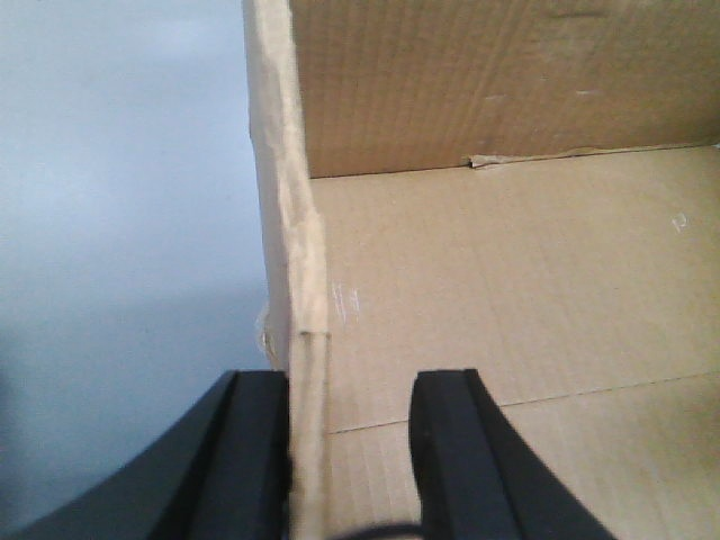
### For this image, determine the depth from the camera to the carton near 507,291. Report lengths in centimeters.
31.3

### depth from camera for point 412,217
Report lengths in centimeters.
33.0

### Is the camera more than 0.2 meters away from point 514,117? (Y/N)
Y

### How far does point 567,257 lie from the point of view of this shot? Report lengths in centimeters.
32.9

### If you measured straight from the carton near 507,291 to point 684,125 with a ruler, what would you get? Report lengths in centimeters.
15.9

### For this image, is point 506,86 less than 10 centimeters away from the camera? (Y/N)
N

